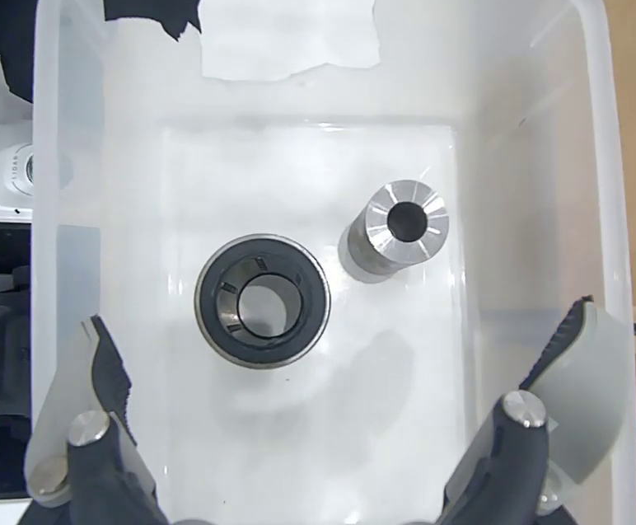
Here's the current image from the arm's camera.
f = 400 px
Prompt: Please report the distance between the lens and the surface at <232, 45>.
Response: 17.0 cm.

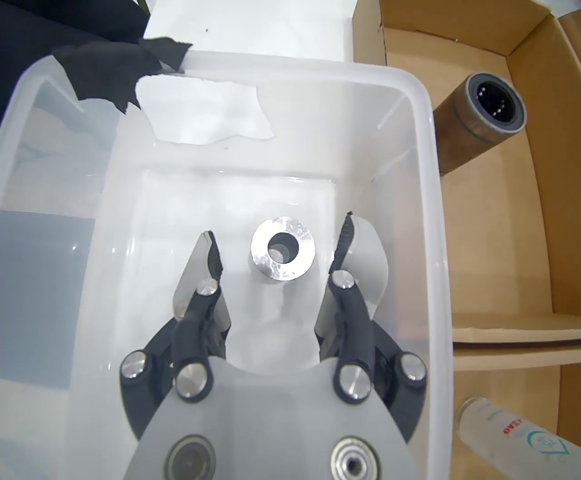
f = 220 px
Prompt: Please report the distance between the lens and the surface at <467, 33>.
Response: 21.7 cm.

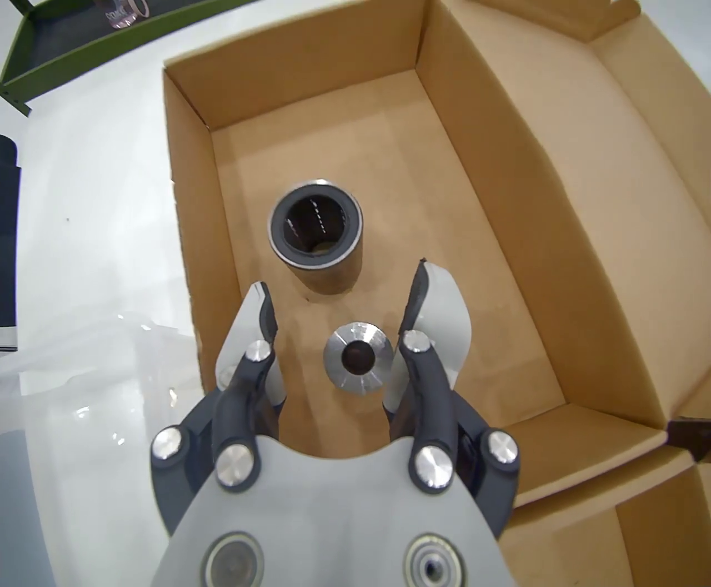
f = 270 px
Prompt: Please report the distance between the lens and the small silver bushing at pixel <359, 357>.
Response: 13.9 cm.

